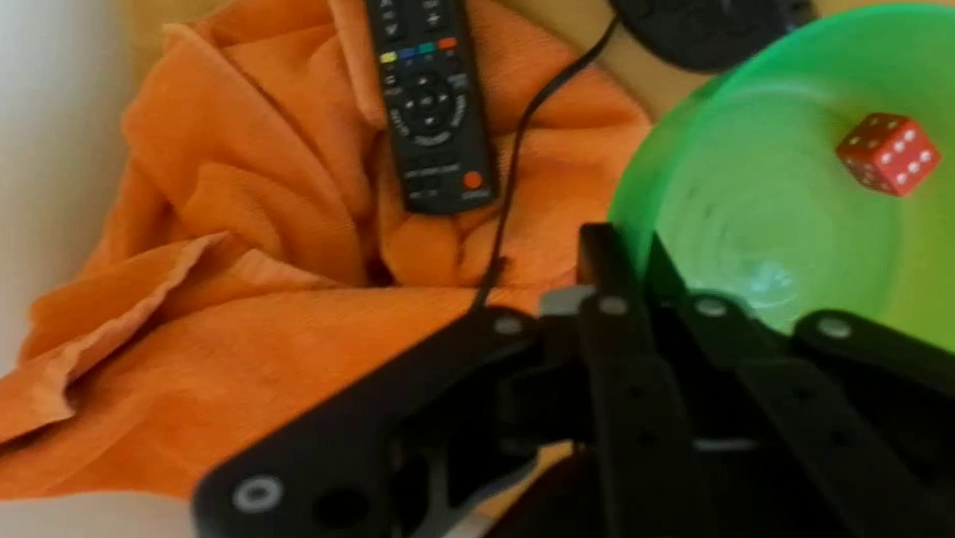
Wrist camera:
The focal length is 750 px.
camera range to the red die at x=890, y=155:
19.4 cm
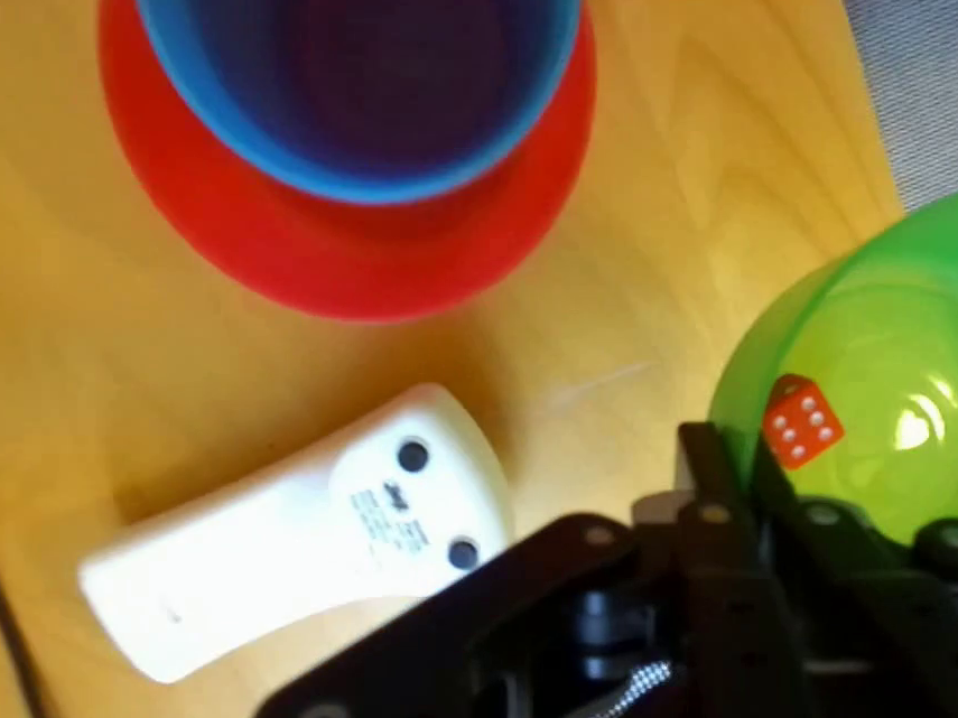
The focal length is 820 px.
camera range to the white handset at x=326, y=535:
24.8 cm
